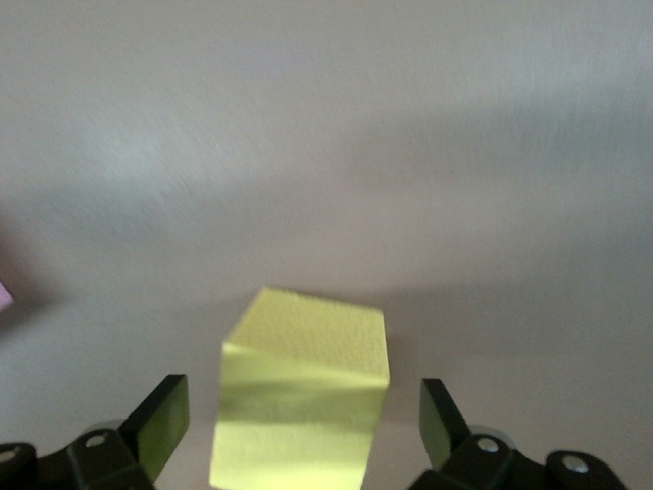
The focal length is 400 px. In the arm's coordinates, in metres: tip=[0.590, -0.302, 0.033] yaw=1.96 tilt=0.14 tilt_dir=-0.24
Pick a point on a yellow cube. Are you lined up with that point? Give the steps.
Yellow cube: pixel (302, 397)
Going straight down, the gripper lands at: (304, 399)
Error right in the picture ≈ 0.003 m
Error up in the picture ≈ 0.014 m
Picture right, in the arm's axes = (cos(yaw), sin(yaw)) = (cos(1.96), sin(1.96)) = (-0.379, 0.925)
Picture up, in the arm's axes = (-sin(yaw), cos(yaw)) = (-0.925, -0.379)
Move = error right * picture right + error up * picture up = 0.003 * (-0.379, 0.925) + 0.014 * (-0.925, -0.379) = (-0.014, -0.003) m
Target = tip + move = (0.590, -0.302) + (-0.014, -0.003) = (0.576, -0.305) m
Length of the move = sqrt((-0.014)^2 + (-0.003)^2) = 0.014 m
Lined up (within 0.02 m)? 0.014 < 0.02, so yes
